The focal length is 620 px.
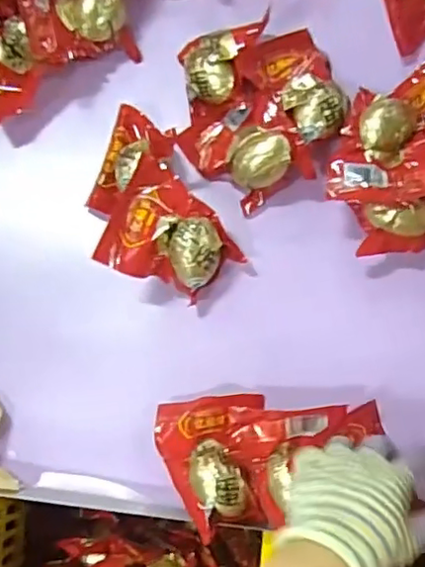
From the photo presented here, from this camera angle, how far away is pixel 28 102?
0.602 metres

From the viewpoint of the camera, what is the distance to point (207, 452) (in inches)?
19.90

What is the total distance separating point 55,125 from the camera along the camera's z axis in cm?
61.2

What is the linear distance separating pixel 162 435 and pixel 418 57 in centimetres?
41.1

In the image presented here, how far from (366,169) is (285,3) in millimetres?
184

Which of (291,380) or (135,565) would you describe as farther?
(135,565)

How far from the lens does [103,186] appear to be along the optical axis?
0.568m

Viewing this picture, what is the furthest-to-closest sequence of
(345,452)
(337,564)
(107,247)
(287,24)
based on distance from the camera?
(287,24) → (107,247) → (345,452) → (337,564)

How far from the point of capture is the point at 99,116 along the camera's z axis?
0.618 metres

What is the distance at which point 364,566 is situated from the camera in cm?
35.7

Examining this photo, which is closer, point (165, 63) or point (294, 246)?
point (294, 246)

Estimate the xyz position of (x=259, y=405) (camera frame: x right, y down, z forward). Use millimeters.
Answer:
(41, 107, 530)

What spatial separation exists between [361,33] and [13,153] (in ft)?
1.135

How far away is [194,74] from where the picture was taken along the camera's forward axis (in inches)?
21.76

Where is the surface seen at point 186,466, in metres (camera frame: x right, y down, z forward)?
(-0.022, 0.154, 0.509)

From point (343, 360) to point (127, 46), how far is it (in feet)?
1.171

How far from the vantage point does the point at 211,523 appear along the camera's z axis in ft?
1.562

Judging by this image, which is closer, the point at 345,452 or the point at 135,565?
the point at 345,452

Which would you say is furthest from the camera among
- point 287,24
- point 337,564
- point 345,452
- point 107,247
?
point 287,24

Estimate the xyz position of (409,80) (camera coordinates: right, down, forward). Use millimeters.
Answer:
(180, -183, 570)

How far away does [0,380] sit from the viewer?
0.577 m

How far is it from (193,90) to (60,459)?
35.2 centimetres

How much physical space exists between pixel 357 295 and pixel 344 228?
0.198ft
